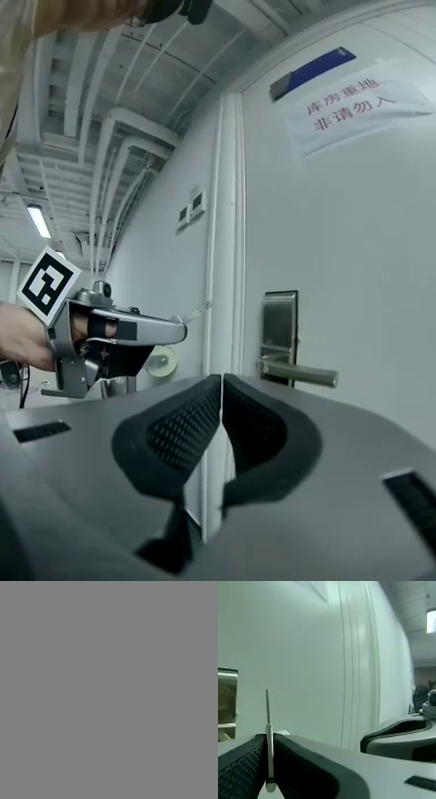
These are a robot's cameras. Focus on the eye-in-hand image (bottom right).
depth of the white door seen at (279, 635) 329 mm
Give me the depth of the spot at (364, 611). 850 mm
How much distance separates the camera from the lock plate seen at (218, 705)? 212 mm
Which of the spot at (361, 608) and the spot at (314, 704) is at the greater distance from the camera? the spot at (361, 608)
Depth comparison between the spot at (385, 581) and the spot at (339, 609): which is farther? the spot at (385, 581)
